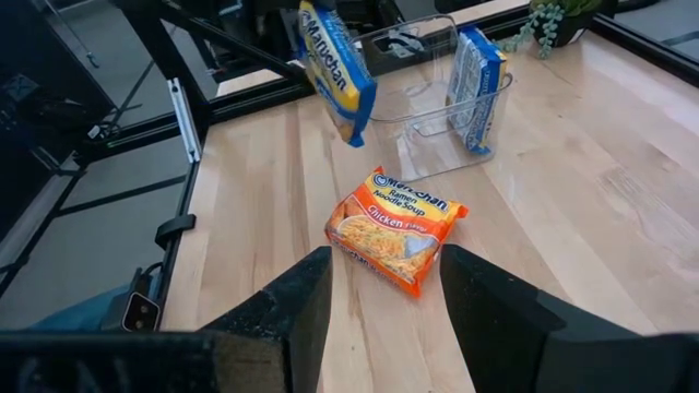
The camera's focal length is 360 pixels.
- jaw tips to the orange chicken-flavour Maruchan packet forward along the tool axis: 25.3 centimetres.
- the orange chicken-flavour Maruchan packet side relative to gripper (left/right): Right.
